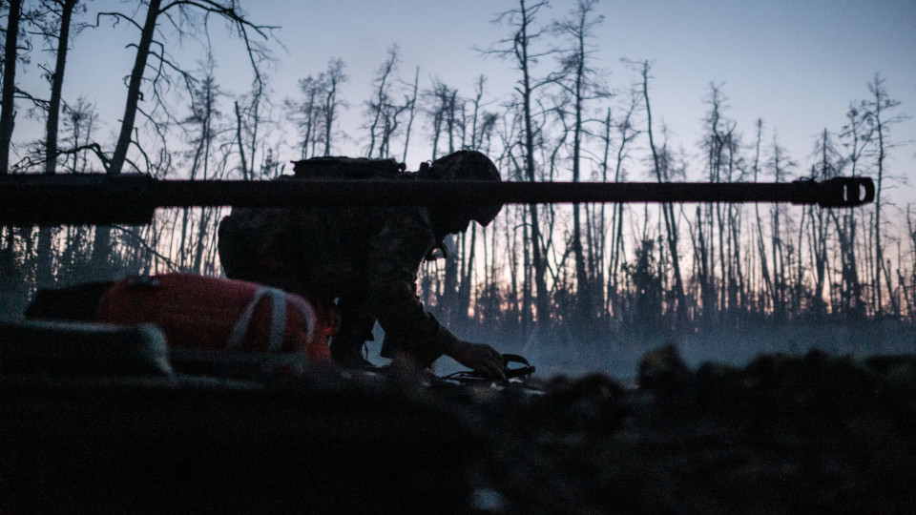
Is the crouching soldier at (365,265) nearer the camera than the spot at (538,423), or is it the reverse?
The spot at (538,423)
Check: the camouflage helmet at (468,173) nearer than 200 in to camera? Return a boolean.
True
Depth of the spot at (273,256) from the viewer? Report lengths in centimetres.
217.4 cm
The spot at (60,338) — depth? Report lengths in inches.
29.2 in
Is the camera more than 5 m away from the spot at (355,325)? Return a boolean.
False
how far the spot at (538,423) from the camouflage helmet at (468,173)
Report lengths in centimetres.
161.3 cm
